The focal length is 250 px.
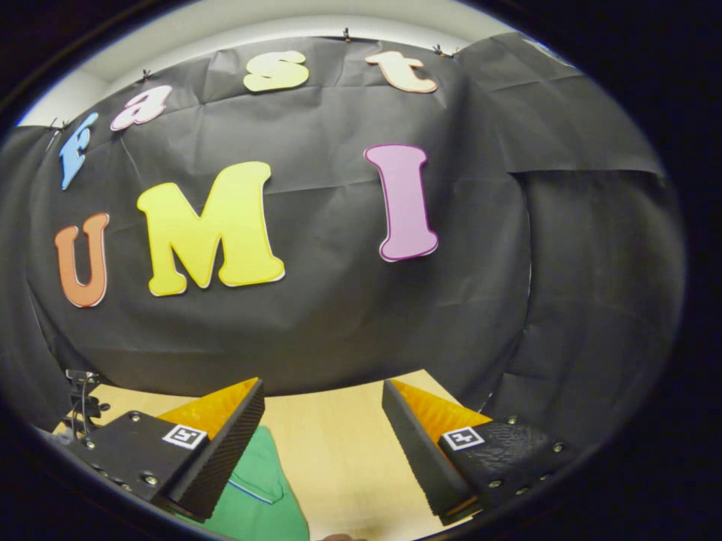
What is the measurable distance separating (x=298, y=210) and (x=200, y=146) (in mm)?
331

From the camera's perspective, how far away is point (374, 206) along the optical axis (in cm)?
52.4

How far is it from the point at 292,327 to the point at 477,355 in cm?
55.9

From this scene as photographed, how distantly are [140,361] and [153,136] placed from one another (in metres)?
0.722

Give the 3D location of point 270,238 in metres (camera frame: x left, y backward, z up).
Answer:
(0.189, -0.483, 0.078)

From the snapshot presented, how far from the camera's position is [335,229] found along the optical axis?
0.511m

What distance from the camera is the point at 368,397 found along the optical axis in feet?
1.664

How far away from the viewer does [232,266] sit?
46.5 cm

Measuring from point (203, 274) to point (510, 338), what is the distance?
2.977 ft

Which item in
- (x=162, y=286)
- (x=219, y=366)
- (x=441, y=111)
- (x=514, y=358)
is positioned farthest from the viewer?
(x=514, y=358)

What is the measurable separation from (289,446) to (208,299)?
1.307ft

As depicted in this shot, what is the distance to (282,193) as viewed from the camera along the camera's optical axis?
1.588 feet

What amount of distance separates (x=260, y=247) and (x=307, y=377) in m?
0.374

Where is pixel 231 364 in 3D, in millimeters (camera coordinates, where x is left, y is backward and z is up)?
(303, -481, -260)

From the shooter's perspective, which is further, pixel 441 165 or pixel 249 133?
pixel 441 165

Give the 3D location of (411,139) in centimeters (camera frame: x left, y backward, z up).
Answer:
(-14.6, -53.5, 38.2)

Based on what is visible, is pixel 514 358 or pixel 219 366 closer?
pixel 219 366

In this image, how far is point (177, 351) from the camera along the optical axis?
0.437 m

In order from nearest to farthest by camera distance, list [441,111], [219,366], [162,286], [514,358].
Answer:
[162,286] < [219,366] < [441,111] < [514,358]

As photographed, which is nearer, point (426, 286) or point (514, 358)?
point (426, 286)

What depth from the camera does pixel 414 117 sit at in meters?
0.536

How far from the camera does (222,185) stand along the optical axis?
448 mm

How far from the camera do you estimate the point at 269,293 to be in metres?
0.489
